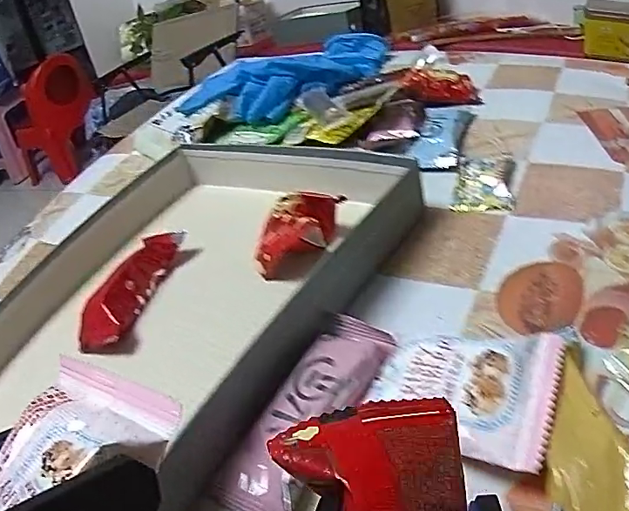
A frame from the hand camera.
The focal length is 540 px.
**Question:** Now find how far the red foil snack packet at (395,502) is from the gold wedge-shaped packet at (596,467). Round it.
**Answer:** It comes to 9 cm.

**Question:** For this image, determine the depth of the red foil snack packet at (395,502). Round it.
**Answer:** 10 cm or so.

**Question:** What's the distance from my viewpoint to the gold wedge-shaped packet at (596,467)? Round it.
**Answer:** Close to 14 cm.

